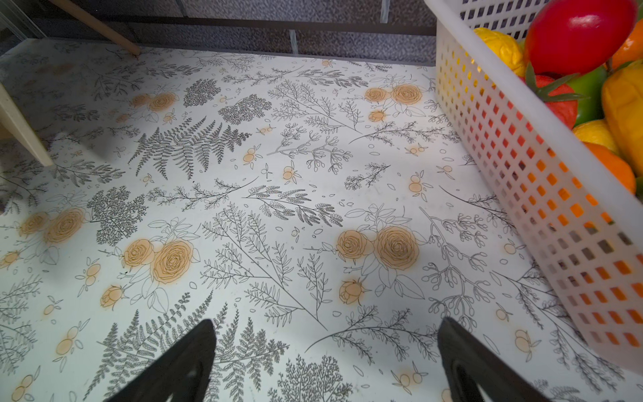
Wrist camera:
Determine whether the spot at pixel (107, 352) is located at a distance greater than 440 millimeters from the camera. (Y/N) N
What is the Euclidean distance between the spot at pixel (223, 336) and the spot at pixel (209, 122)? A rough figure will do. 256 millimeters
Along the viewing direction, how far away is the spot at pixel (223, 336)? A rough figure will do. 185 millimeters
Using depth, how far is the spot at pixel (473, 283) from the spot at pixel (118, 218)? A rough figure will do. 362 millimeters
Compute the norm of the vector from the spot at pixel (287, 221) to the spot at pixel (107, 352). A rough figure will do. 179 millimeters
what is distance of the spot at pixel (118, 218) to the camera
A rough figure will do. 250 millimeters
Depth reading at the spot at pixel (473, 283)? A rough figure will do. 187 millimeters
